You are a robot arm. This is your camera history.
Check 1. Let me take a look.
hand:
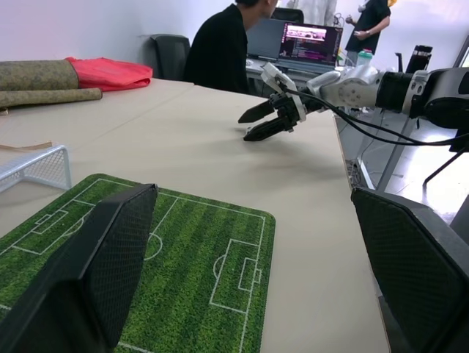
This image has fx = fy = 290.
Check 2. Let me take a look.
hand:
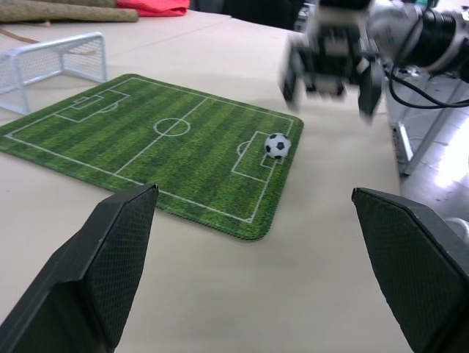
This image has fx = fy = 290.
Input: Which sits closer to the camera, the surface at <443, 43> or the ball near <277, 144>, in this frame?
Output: The ball near <277, 144>.
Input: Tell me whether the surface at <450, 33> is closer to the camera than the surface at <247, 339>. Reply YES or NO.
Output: NO.
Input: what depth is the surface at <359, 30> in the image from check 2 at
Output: About 24.3cm.
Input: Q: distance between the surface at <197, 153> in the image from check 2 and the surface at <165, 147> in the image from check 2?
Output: About 2.8cm.
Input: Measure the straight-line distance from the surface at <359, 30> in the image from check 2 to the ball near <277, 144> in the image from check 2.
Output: About 12.0cm.
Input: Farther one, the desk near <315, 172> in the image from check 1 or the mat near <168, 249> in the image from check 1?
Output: The desk.
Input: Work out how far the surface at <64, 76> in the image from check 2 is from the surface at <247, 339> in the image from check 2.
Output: About 36.0cm.
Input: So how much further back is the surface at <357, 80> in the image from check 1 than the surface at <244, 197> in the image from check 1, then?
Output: About 8.7cm.
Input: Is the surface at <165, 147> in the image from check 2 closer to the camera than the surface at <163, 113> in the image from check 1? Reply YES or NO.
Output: YES.
